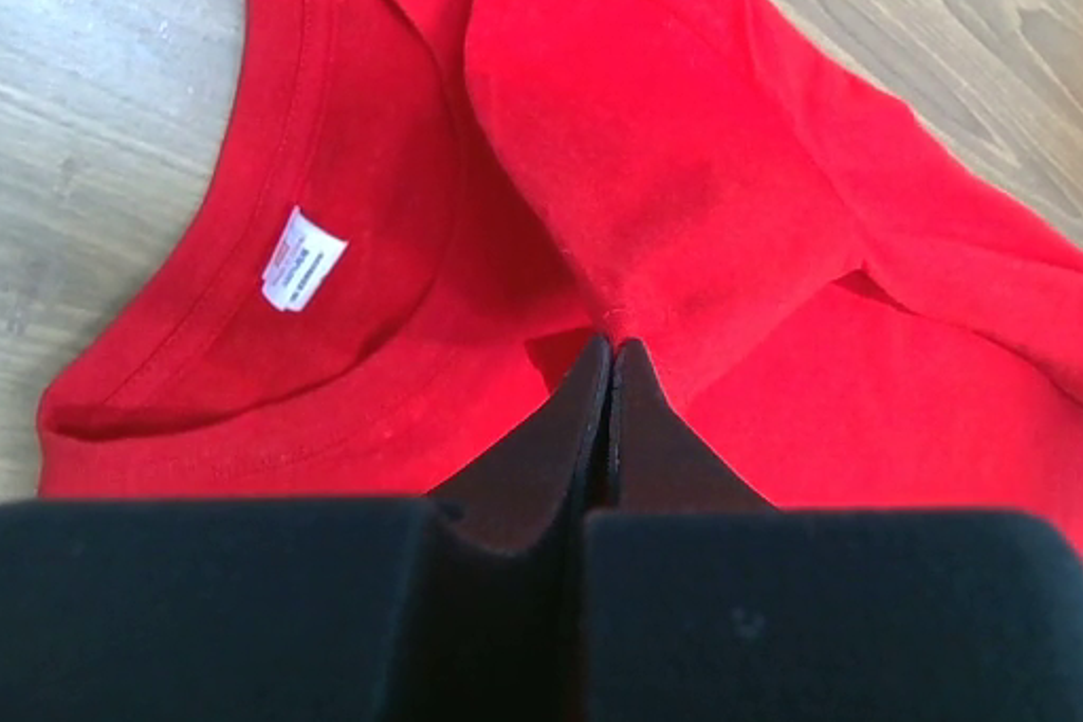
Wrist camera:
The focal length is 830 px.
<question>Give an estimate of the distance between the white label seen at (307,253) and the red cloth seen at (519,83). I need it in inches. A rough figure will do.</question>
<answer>Approximately 4 inches.</answer>
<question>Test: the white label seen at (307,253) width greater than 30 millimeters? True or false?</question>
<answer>false</answer>
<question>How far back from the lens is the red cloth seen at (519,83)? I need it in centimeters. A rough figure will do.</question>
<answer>Estimated at 29 centimeters.</answer>
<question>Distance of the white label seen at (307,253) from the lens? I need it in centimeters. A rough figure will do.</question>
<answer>Its depth is about 25 centimeters.</answer>
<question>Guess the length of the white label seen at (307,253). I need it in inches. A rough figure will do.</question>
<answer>1 inch end to end.</answer>
